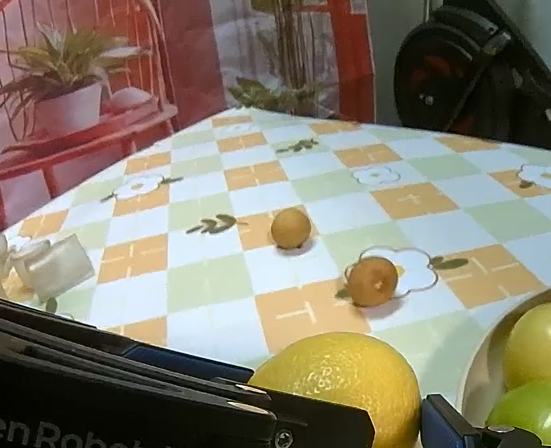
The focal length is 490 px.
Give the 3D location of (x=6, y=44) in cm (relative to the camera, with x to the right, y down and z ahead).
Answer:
(-52.6, -36.2, 81.1)

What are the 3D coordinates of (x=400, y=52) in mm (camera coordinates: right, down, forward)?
(367, -533, 1403)

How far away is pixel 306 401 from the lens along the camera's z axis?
0.109m

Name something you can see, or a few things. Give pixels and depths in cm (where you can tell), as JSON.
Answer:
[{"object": "exercise bike", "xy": [480, 69], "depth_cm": 111.4}, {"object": "lemon", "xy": [342, 397]}, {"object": "bowl", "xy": [477, 364], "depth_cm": 18.3}]

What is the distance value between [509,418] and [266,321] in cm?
15.6

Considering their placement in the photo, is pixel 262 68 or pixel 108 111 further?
pixel 262 68

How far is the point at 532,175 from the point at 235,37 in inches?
30.93

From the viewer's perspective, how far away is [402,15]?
4.958 ft

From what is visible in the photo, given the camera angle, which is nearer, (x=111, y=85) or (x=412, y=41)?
(x=111, y=85)

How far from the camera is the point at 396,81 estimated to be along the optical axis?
146.7 cm

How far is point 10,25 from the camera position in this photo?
79.8cm

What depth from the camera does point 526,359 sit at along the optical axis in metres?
0.168

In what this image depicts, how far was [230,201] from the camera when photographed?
1.379 feet

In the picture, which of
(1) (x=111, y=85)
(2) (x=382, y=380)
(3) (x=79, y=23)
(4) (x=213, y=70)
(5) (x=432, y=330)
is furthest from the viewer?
(4) (x=213, y=70)

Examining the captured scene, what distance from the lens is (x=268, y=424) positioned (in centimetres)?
8.4

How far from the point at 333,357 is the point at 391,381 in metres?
0.018

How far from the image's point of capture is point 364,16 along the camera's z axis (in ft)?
3.650

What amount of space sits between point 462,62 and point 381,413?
4.039ft
